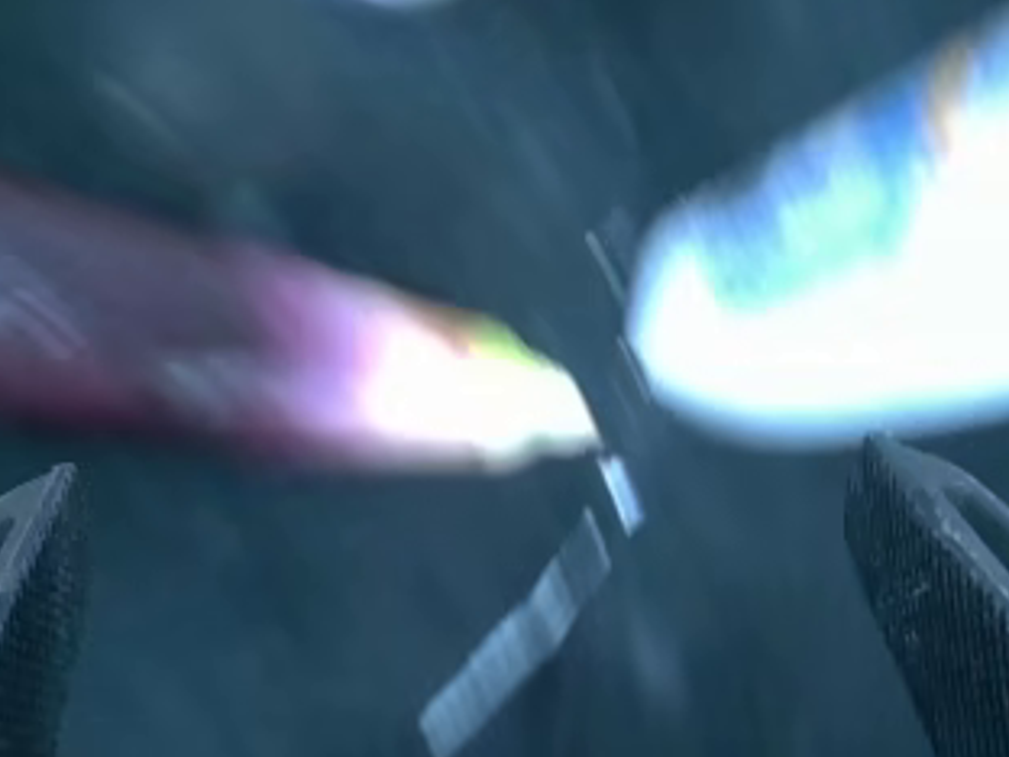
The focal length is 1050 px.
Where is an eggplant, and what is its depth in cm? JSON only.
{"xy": [69, 318], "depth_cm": 19.0}
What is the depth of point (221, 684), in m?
0.23
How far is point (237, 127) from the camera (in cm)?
23.9
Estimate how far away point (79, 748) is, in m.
0.22
